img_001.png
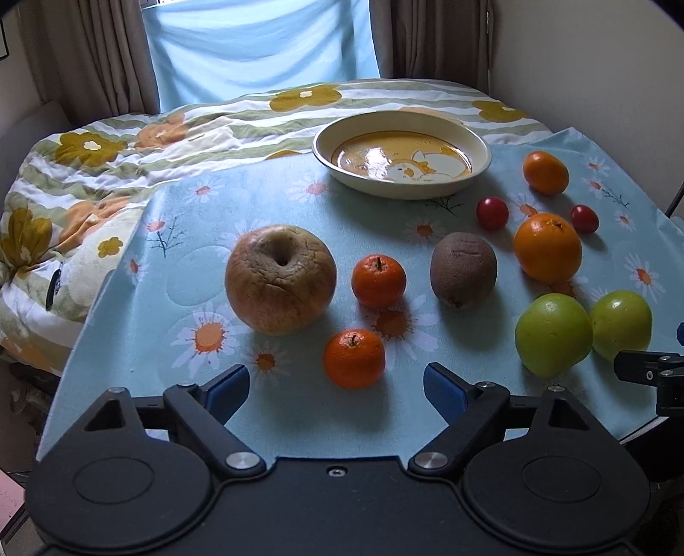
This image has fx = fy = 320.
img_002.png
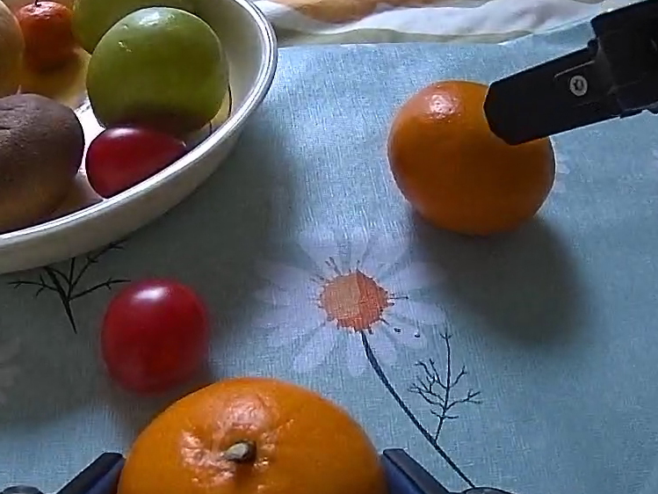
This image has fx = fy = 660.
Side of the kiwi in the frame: left.
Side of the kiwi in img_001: right.
